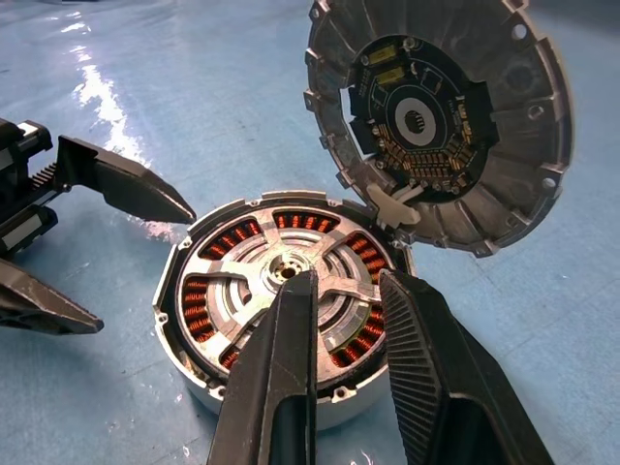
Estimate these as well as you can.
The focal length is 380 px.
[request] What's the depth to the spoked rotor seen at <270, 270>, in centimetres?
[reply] 14.9
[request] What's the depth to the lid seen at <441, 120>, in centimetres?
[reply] 11.4
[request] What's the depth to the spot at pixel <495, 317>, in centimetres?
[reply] 16.7
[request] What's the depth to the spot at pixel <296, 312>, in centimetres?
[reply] 7.8
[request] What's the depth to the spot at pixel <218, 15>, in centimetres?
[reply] 43.9
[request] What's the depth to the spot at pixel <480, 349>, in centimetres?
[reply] 7.0
